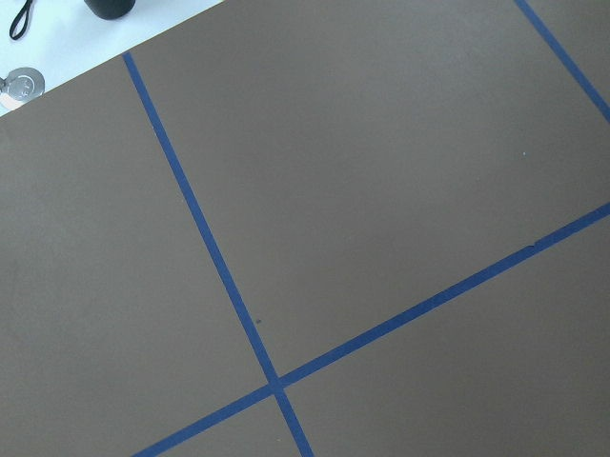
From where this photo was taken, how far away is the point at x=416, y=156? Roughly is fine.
443 millimetres
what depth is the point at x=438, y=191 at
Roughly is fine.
433 millimetres
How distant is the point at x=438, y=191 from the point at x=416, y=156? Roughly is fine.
43 millimetres
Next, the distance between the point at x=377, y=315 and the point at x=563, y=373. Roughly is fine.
167 millimetres
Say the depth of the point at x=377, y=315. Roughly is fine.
413 millimetres
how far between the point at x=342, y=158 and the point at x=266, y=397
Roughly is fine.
243 millimetres
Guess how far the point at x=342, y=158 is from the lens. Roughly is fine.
451 millimetres
